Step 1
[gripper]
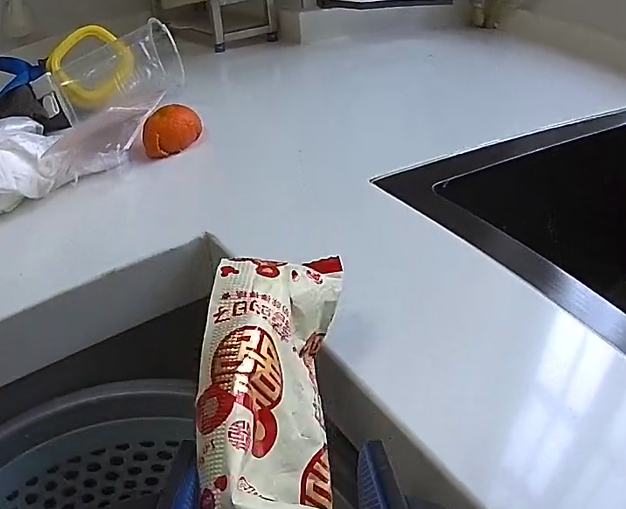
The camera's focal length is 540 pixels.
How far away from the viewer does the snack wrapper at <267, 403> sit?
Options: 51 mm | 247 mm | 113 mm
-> 113 mm
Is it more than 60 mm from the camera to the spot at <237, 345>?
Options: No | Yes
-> Yes
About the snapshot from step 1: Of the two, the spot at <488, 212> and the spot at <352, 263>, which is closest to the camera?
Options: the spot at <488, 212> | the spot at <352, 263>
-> the spot at <352, 263>
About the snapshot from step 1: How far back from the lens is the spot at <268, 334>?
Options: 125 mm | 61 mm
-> 125 mm
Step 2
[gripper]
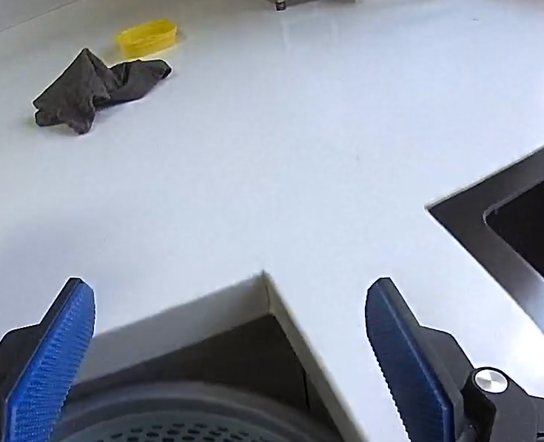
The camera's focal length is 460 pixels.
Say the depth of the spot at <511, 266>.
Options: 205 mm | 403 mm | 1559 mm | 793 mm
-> 205 mm
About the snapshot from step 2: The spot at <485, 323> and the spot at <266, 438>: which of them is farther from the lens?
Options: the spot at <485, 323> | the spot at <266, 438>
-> the spot at <266, 438>
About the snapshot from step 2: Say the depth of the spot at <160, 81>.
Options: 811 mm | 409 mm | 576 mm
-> 409 mm
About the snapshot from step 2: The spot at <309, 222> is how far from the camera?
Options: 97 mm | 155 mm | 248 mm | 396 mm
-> 248 mm
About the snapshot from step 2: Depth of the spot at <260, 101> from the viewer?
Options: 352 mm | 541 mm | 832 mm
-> 352 mm
